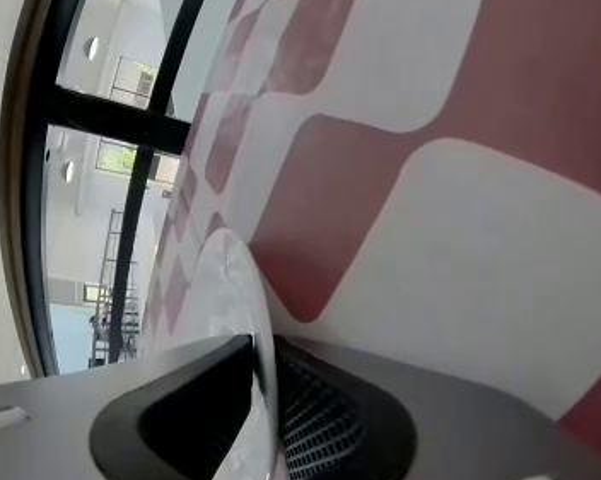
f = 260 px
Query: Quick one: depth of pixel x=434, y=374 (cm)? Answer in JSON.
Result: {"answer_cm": 6.6}
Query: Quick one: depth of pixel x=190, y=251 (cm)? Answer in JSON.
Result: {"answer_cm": 23.7}
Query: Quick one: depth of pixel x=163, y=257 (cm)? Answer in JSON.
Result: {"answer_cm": 33.3}
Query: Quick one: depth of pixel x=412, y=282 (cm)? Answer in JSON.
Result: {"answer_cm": 7.2}
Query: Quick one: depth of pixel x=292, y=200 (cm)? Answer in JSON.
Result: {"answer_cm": 11.9}
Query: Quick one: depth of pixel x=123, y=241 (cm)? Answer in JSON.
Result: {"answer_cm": 42.0}
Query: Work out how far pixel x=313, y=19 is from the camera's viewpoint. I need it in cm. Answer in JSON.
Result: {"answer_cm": 11.6}
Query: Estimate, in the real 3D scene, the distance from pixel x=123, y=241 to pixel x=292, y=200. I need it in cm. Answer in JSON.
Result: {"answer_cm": 44.6}
